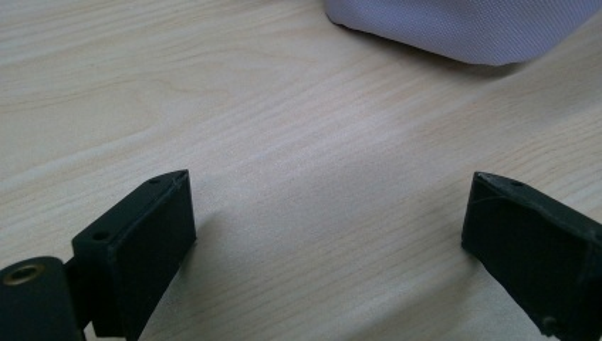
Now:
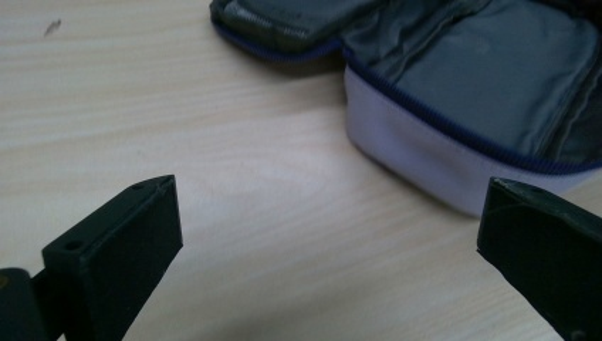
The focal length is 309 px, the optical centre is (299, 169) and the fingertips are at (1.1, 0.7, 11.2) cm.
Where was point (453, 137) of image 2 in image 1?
out of view
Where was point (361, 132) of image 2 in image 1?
[343, 7]
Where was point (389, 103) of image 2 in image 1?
out of view
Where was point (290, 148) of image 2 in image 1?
[263, 38]
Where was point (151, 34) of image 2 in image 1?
out of view
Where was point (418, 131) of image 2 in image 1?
out of view
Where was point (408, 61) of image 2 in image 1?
out of view
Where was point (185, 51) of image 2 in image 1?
out of view
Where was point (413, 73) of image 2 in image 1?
out of view
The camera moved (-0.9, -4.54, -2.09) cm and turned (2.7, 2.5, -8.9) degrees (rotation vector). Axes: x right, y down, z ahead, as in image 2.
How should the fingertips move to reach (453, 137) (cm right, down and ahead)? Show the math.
In image 1: out of view, so can't triangulate
Depth by eye ≈ 12.6 cm
Right of the camera = (x - centre x) * depth / focal length = (453 - 299) * 12.6 / 309 = 6.3 cm
Down from the camera = (y - centre y) * depth / focal length = (137 - 169) * 12.6 / 309 = -1.3 cm
From the fingertips = (right, down, depth) - fingertips = (6.3, -1.3, 12.6) - (1.1, 0.7, 11.2) = (5.2, -2.0, 1.4) cm
Between the fingers? no
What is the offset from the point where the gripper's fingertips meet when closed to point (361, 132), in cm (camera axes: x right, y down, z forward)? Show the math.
In image 1: (343, 7)
Lens distortion: small
Without the rotation = (343, 7) rotated by (-2.7, -2.5, 8.9) degrees = (351, 33)
Parallax in y = 33 - 132 = -99 px
Pixels from centre = 33 - 169 = -136 px
Depth = (focal length * move down - pixels from centre * move ahead) / parallax = (309 * (-4.54) - (-136) * (-2.09)) / (-99) = (-1402.86 - 284.24) / (-99) = -1687.1 / (-99) = 17.0 cm
Right of the camera = (x - centre x) * depth / focal length = (361 - 299) * 17.0 / 309 = 3.4 cm
Down from the camera = (y - centre y) * depth / focal length = (132 - 169) * 17.0 / 309 = -2.0 cm
From the fingertips = (right, down, depth) - fingertips = (3.4, -2.0, 17.0) - (1.1, 0.7, 11.2) = (2.3, -2.7, 5.8) cm
Between the fingers? no
